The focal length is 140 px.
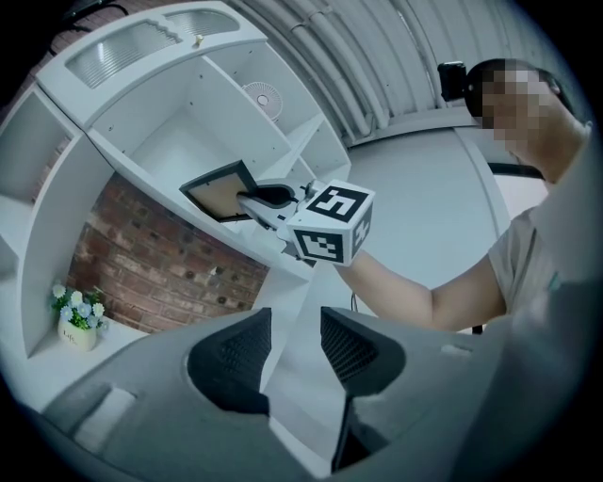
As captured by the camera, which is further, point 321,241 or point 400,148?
point 400,148

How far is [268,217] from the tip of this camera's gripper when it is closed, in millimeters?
124

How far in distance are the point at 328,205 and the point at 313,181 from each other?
2.11 inches

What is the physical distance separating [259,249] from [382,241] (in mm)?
674

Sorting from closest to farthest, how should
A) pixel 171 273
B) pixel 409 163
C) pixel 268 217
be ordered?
pixel 268 217 < pixel 171 273 < pixel 409 163

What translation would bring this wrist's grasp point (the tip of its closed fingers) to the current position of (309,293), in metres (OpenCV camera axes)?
(0.052, 0.283, 0.727)

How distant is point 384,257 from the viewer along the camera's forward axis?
26.58 inches

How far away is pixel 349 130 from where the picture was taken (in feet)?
3.364

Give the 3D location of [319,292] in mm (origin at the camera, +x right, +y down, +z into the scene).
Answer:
(118, 316, 799)

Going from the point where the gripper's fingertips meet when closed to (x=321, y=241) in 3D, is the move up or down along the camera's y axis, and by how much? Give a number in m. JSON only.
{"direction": "up", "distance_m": 0.050}

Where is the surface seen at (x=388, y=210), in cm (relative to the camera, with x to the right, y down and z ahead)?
(55.0, -17.5, 78.7)

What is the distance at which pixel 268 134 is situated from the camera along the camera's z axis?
1.211 ft

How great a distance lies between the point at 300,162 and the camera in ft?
1.433

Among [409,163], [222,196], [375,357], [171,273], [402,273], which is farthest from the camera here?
[409,163]

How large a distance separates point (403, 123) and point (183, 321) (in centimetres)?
198.3

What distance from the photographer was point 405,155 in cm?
89.6

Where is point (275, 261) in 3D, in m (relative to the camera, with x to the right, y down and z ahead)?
(-0.066, 0.062, 0.380)

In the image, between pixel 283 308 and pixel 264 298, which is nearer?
pixel 283 308

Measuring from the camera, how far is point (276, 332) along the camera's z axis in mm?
464

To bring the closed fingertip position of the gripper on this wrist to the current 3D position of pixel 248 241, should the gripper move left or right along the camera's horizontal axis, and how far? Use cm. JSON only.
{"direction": "left", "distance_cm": 12.7}

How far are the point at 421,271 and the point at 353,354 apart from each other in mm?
710

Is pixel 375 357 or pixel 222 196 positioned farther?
pixel 222 196

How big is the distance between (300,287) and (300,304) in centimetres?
6.2

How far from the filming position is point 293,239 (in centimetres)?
16.0

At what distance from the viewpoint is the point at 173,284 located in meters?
0.414

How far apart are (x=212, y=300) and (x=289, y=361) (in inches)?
22.14

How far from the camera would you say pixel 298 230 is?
0.468 feet
